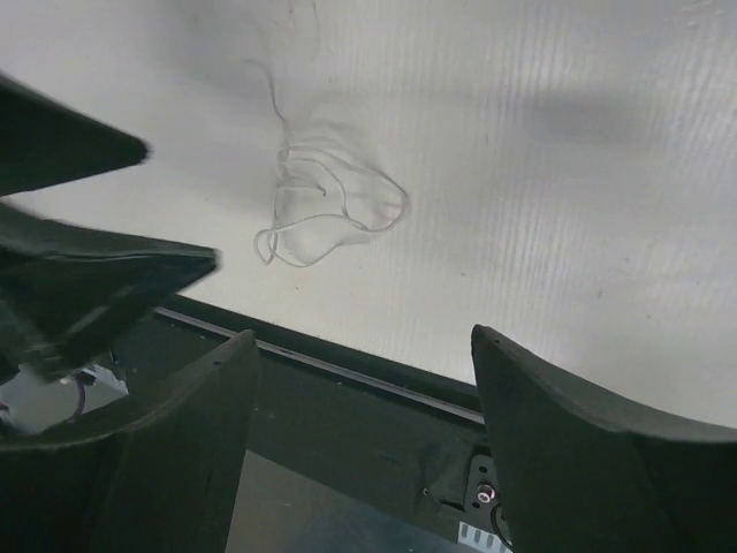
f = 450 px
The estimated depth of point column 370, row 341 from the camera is 343 millimetres.
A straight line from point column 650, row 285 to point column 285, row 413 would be 313 millimetres long.
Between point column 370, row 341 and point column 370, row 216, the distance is 99 millimetres.
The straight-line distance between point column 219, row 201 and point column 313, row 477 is 275 millimetres.
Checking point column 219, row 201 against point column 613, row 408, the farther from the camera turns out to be point column 219, row 201.
